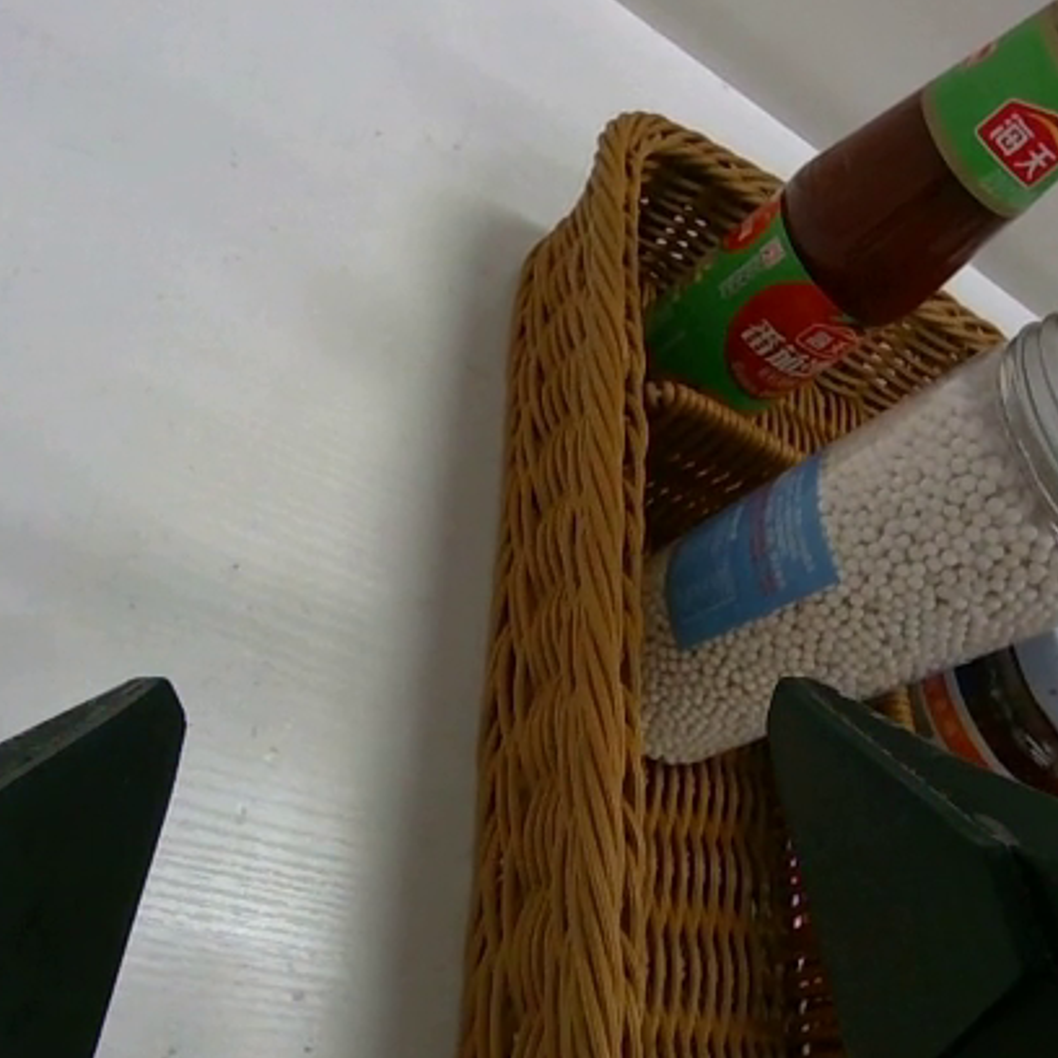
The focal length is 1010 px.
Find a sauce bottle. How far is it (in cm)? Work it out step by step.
Position in the image: (893, 211)
Opposite edges: (897, 105), (1000, 228)
Size in the image = √((1000 - 897)² + (228 - 105)²) = 160 px
Actual size ≈ 4.2 cm
Distance = focal length · actual size / size in the image = 1010 · 4.2 / 160 = 26.5 cm
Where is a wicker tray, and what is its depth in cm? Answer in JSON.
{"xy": [582, 1010], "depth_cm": 18.4}
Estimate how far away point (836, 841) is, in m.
0.121
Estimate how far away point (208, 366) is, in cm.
26.9
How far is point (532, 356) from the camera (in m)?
0.317
